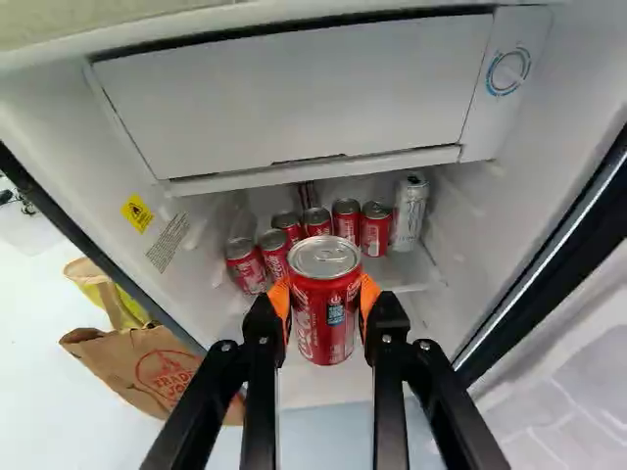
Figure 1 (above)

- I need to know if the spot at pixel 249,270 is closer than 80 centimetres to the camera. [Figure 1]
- Yes.
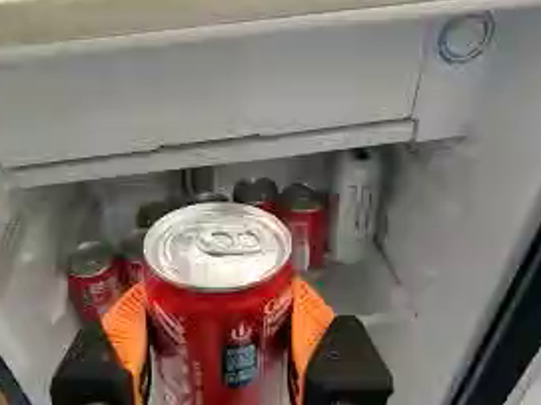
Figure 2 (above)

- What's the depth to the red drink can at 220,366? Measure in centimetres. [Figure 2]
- Approx. 17.3 centimetres.
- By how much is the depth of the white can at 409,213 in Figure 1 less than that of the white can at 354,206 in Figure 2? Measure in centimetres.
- 14.6 centimetres.
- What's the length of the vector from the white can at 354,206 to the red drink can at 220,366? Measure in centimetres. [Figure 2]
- Approx. 41.5 centimetres.
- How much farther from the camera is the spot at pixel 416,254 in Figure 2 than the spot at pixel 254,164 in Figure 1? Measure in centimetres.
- 30.2 centimetres.
